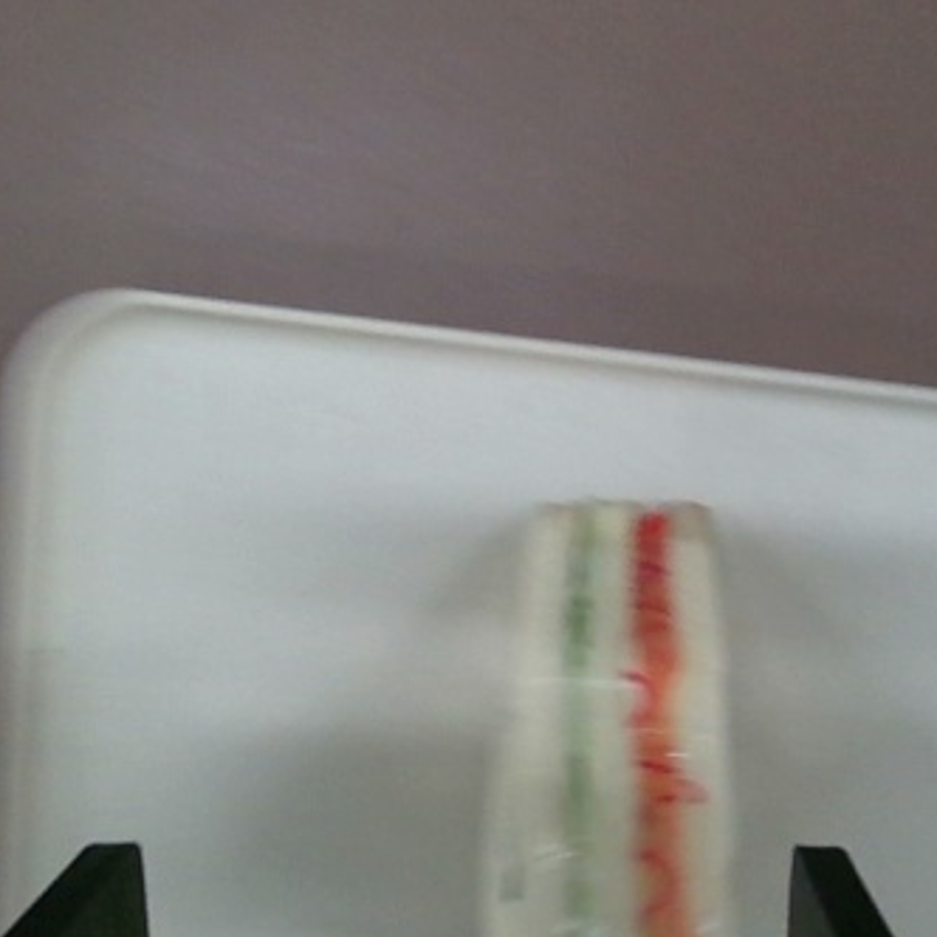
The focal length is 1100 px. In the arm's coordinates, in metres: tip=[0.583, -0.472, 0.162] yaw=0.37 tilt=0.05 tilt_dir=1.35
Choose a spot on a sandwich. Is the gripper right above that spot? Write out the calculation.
Sandwich: at (608, 791)
Where the gripper would land: (497, 631)
Error right in the picture ≈ 0.027 m
Error up in the picture ≈ -0.029 m
Picture right, in the arm's axes = (cos(yaw), sin(yaw)) = (cos(0.37), sin(0.37)) = (0.932, 0.362)
Picture up, in the arm's axes = (-sin(yaw), cos(yaw)) = (-0.362, 0.932)
Move = error right * picture right + error up * picture up = 0.027 * (0.932, 0.362) + (-0.029) * (-0.362, 0.932) = (0.036, -0.017) m
Goal = tip + move = (0.583, -0.472) + (0.036, -0.017) = (0.619, -0.489) m
Length of the move = sqrt(0.036^2 + (-0.017)^2) = 0.040 m
Lined up (within 0.02 m)? 0.040 >= 0.02, so no
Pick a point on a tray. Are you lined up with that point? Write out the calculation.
Tray: at (213, 557)
Where the gripper would land: (497, 631)
Error right in the picture ≈ -0.079 m
Error up in the picture ≈ 0.023 m
Picture right, in the arm's axes = (cos(yaw), sin(yaw)) = (cos(0.37), sin(0.37)) = (0.932, 0.362)
Picture up, in the arm's axes = (-sin(yaw), cos(yaw)) = (-0.362, 0.932)
Move = error right * picture right + error up * picture up = -0.079 * (0.932, 0.362) + 0.023 * (-0.362, 0.932) = (-0.082, -0.007) m
Goal = tip + move = (0.583, -0.472) + (-0.082, -0.007) = (0.501, -0.479) m
Length of the move = sqrt((-0.082)^2 + (-0.007)^2) = 0.082 m
Lined up (within 0.02 m)? 0.082 >= 0.02, so no
